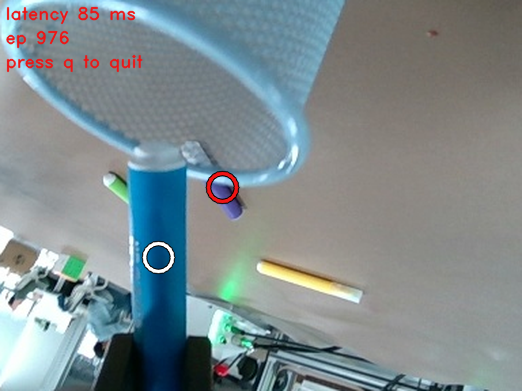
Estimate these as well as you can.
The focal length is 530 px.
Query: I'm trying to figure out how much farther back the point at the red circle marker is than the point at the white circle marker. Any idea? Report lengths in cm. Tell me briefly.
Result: About 33.4 centimeters.
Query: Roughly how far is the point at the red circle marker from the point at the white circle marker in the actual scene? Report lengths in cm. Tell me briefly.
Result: Best guess: 33.5 centimeters.
